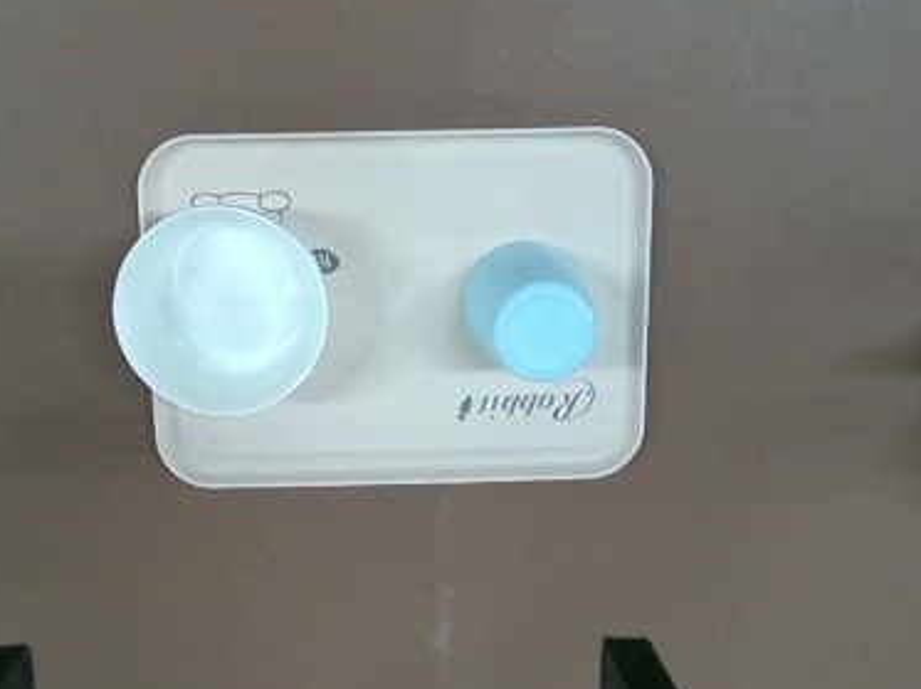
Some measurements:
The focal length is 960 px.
- Compared to 20 centimetres, is the white bowl wider?
(A) No
(B) Yes
- (A) No
- How far does the camera sit from the white bowl?
(A) 57 centimetres
(B) 145 centimetres
(C) 91 centimetres
- (A) 57 centimetres
- Can you tell how far the tray is from the camera?
(A) 36 centimetres
(B) 21 centimetres
(C) 61 centimetres
- (C) 61 centimetres
